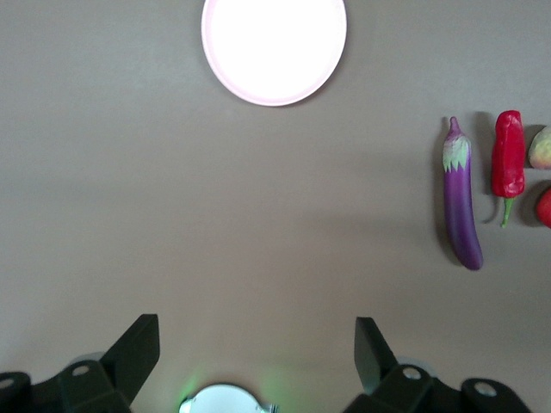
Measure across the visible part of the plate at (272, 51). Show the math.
True span ≈ 19.0 cm
Opposite edges: (205, 52), (341, 52)
Apparent span = 341 − 205 = 136 px
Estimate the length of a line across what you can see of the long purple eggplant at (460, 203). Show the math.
True span ≈ 24.0 cm
Opposite edges: (451, 119), (467, 268)
Apparent span = √((467 − 451)² + (268 − 119)²) = 150 px
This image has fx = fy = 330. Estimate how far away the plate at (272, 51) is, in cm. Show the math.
Depth = focal length × true span / apparent span = 330 × 19.0 / 136 = 46.1 cm
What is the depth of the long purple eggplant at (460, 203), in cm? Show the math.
Depth = focal length × true span / apparent span = 330 × 24.0 / 150 = 52.8 cm
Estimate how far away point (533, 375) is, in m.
0.615
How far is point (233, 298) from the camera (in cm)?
60.9
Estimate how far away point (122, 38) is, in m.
0.494
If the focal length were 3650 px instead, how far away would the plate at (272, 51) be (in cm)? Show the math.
Depth = focal length × true span / apparent span = 3650 × 19.0 / 136 = 509.9 cm
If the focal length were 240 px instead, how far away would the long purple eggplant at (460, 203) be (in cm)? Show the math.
Depth = focal length × true span / apparent span = 240 × 24.0 / 150 = 38.4 cm
